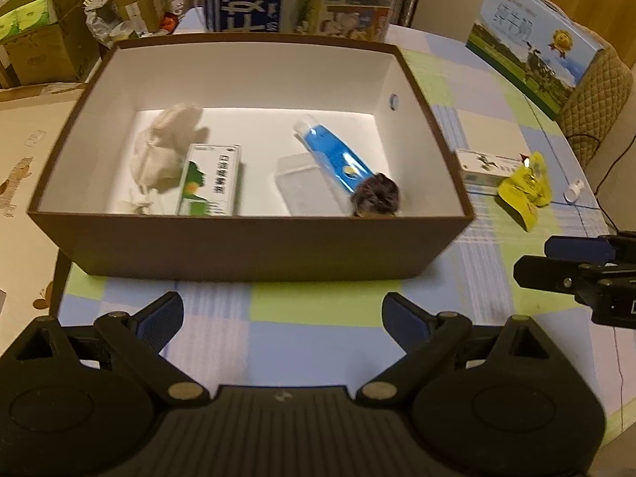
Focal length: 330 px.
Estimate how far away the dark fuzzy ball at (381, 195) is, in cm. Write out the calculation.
Real size ≈ 5.2 cm
Endpoints: (350, 197), (399, 194)
Size in the image = √((399 − 350)² + (197 − 194)²) = 49 px
Depth = focal length × real size ÷ size in the image = 330 × 5.2 ÷ 49 = 35.0 cm
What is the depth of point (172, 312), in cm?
12.5
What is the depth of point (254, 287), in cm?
30.3
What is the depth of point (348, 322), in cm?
28.9
